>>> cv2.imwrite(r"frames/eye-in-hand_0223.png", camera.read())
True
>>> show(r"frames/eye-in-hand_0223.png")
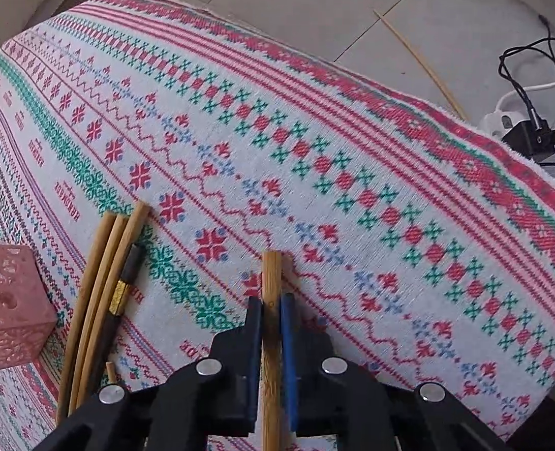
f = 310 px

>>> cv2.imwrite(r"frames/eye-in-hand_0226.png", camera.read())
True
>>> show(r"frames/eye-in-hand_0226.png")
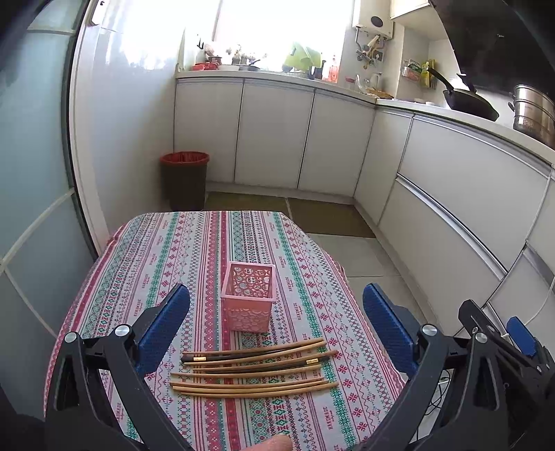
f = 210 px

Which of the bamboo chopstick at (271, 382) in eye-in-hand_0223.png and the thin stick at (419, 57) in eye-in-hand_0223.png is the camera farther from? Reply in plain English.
When the bamboo chopstick at (271, 382) in eye-in-hand_0223.png and the thin stick at (419, 57) in eye-in-hand_0223.png are compared by camera distance, the farther is the thin stick.
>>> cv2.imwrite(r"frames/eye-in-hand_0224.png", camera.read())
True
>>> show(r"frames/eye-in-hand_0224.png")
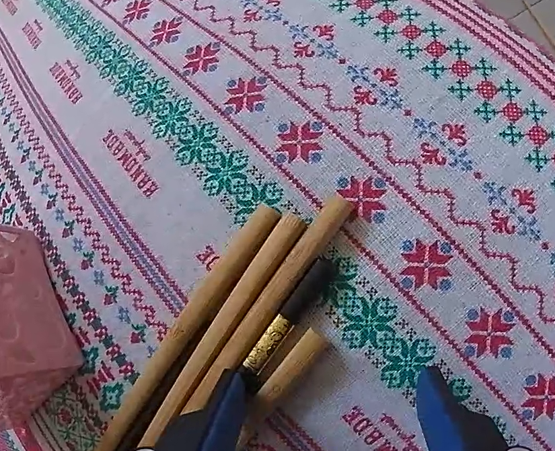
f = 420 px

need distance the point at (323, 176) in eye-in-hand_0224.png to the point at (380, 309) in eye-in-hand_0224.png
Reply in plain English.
The point at (323, 176) in eye-in-hand_0224.png and the point at (380, 309) in eye-in-hand_0224.png sit about 4.6cm from each other.
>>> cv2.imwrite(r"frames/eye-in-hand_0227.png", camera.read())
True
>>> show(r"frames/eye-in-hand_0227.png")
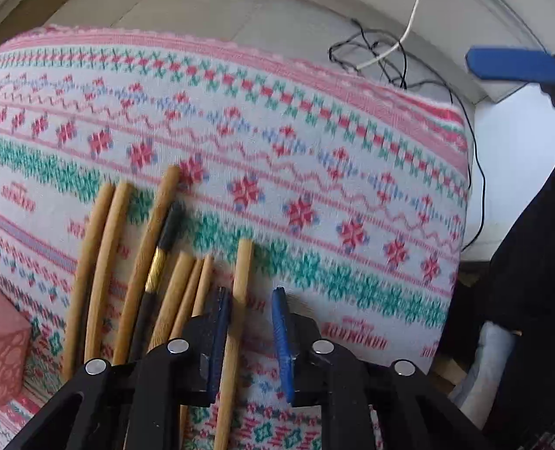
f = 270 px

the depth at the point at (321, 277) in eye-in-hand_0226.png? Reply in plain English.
The depth of the point at (321, 277) in eye-in-hand_0226.png is 48.1cm.
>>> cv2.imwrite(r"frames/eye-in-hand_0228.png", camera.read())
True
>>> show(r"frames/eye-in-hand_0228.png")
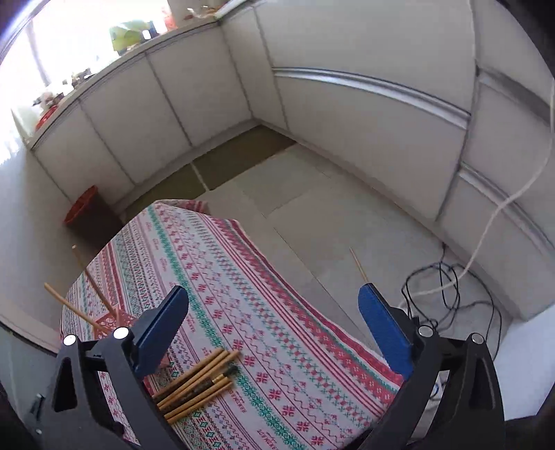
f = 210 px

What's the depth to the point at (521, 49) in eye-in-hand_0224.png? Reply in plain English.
The picture puts the point at (521, 49) in eye-in-hand_0224.png at a depth of 12.1cm.
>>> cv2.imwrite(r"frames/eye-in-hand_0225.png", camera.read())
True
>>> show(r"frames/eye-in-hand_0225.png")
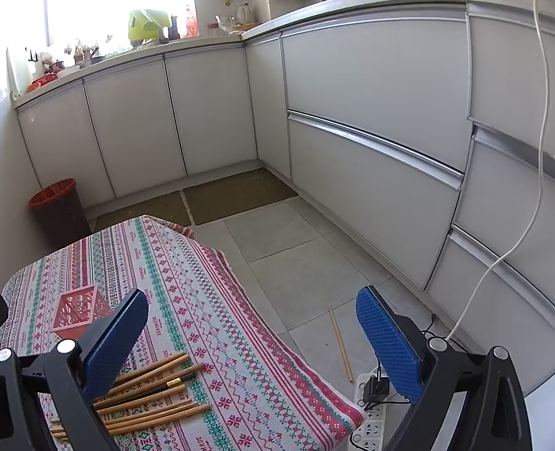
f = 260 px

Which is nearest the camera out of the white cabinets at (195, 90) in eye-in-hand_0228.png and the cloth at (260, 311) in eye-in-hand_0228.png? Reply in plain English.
When the white cabinets at (195, 90) in eye-in-hand_0228.png and the cloth at (260, 311) in eye-in-hand_0228.png are compared by distance to the camera, the closer is the cloth.
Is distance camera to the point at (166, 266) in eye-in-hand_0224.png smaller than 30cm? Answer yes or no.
yes
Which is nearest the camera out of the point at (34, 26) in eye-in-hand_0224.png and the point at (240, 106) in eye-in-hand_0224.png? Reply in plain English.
Of the point at (34, 26) in eye-in-hand_0224.png and the point at (240, 106) in eye-in-hand_0224.png, the camera is closer to the point at (240, 106) in eye-in-hand_0224.png.
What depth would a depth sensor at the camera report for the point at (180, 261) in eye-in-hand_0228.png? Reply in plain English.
The picture puts the point at (180, 261) in eye-in-hand_0228.png at a depth of 38.0cm.
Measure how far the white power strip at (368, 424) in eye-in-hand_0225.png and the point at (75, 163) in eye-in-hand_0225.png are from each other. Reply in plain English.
Measured point to point, the white power strip at (368, 424) in eye-in-hand_0225.png and the point at (75, 163) in eye-in-hand_0225.png are 149.8cm apart.
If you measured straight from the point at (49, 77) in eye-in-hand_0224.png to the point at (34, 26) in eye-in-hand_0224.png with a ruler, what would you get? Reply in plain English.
Measured in 3D, the distance from the point at (49, 77) in eye-in-hand_0224.png to the point at (34, 26) in eye-in-hand_0224.png is 6.2cm.
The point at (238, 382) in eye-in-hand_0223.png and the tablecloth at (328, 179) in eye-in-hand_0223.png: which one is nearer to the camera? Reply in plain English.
In the comparison between the point at (238, 382) in eye-in-hand_0223.png and the tablecloth at (328, 179) in eye-in-hand_0223.png, the closer to the camera is the point at (238, 382) in eye-in-hand_0223.png.
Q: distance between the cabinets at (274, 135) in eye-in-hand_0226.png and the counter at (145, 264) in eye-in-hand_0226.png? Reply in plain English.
The cabinets at (274, 135) in eye-in-hand_0226.png and the counter at (145, 264) in eye-in-hand_0226.png sit about 101.3cm from each other.
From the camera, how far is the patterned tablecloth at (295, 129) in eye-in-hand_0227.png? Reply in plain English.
The scene depth at the patterned tablecloth at (295, 129) in eye-in-hand_0227.png is 13.2cm.
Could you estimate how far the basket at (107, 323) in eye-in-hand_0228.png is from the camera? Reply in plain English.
The range from the camera to the basket at (107, 323) in eye-in-hand_0228.png is 22.7cm.
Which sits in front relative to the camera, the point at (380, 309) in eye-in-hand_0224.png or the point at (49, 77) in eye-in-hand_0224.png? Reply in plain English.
Weighing the point at (380, 309) in eye-in-hand_0224.png against the point at (49, 77) in eye-in-hand_0224.png for camera distance, the nearer is the point at (380, 309) in eye-in-hand_0224.png.
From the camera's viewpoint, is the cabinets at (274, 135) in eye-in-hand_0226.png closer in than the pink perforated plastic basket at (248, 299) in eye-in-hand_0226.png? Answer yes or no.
no
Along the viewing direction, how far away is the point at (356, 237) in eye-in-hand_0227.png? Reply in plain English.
The point at (356, 237) in eye-in-hand_0227.png is at a depth of 13.1cm.
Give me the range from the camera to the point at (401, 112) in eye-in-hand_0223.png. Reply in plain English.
The distance between the camera and the point at (401, 112) in eye-in-hand_0223.png comes out to 12.6cm.
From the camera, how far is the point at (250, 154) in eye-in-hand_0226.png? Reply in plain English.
The point at (250, 154) in eye-in-hand_0226.png lies at roughly 122.9cm from the camera.
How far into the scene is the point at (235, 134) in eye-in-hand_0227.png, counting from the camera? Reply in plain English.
The picture puts the point at (235, 134) in eye-in-hand_0227.png at a depth of 12.7cm.
